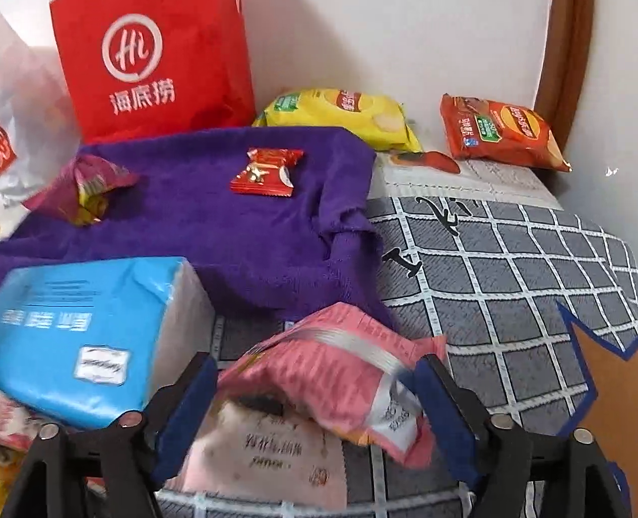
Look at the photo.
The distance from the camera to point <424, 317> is 7 inches.
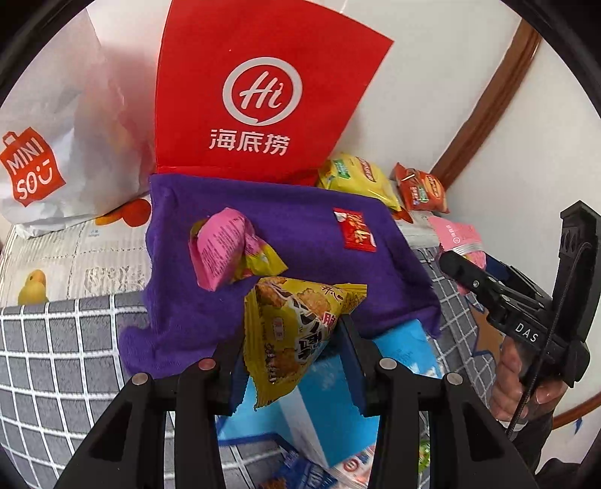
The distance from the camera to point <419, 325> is 8 inches.
